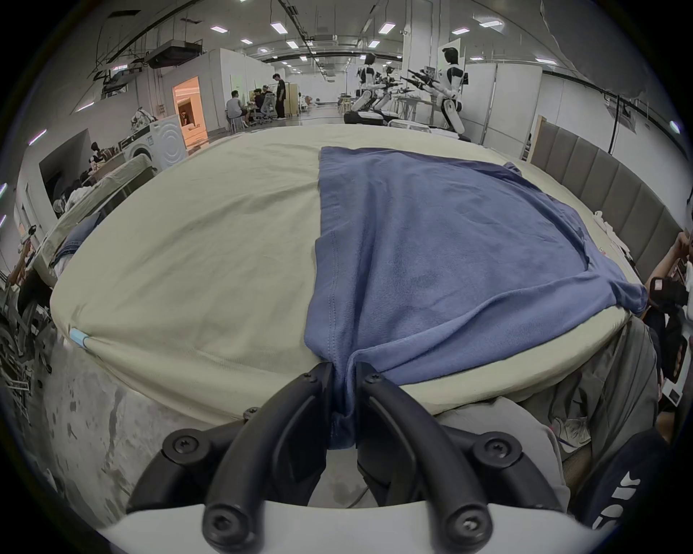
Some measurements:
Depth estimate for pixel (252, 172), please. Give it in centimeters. Estimated at 32.3 centimeters.
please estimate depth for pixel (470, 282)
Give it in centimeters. Roughly 15.8 centimeters from the viewpoint.
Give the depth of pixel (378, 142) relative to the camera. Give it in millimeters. Pixel (378, 142) sits about 495 millimeters away.
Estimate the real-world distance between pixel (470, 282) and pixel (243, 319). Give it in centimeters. Best guess: 18.5 centimeters.
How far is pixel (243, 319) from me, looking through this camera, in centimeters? I'd estimate 13.2 centimeters.
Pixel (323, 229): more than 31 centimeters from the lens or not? no
